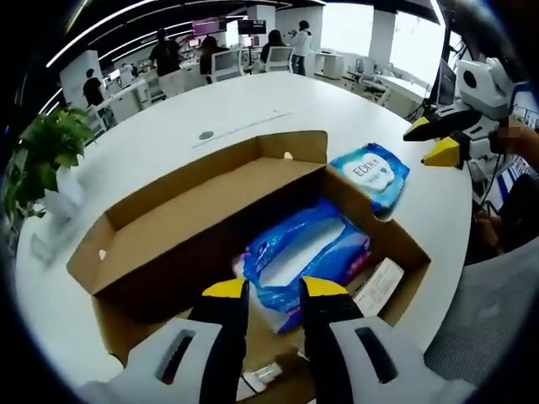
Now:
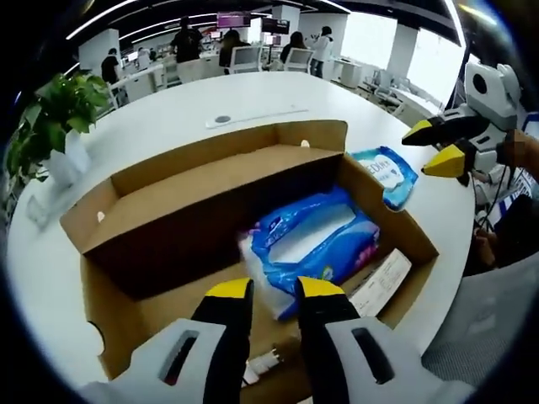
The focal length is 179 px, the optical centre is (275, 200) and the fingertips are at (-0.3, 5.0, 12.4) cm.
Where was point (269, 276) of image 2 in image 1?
[261, 299]
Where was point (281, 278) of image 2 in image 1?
[274, 299]
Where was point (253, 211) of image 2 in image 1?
[243, 234]
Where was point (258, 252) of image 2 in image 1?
[250, 278]
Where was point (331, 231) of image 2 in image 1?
[319, 248]
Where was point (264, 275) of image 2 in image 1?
[257, 298]
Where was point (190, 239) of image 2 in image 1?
[187, 268]
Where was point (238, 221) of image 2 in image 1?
[230, 246]
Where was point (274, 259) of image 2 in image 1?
[264, 283]
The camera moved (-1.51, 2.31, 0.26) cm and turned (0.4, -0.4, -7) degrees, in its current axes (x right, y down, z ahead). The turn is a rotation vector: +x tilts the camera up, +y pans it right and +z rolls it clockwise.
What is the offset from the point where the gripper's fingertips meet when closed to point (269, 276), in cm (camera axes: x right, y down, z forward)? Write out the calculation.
In image 1: (261, 299)
Lens distortion: too large to triangulate
Depth ≈ 13.2 cm
Right of the camera ≈ -0.5 cm
Down from the camera ≈ 6.0 cm
From the fingertips = (right, down, depth) − fingertips = (-0.5, 6.0, 13.2) − (-0.3, 5.0, 12.4) = (-0.2, 1.0, 0.8) cm
Is that point where the fingertips would close? maybe
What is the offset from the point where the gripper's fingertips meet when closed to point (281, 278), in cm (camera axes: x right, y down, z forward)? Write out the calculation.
In image 1: (274, 299)
Lens distortion: too large to triangulate
Depth ≈ 13.0 cm
Right of the camera ≈ 0.5 cm
Down from the camera ≈ 6.0 cm
From the fingertips = (right, down, depth) − fingertips = (0.5, 6.0, 13.0) − (-0.3, 5.0, 12.4) = (0.8, 1.0, 0.6) cm
Is that point where the fingertips would close? maybe
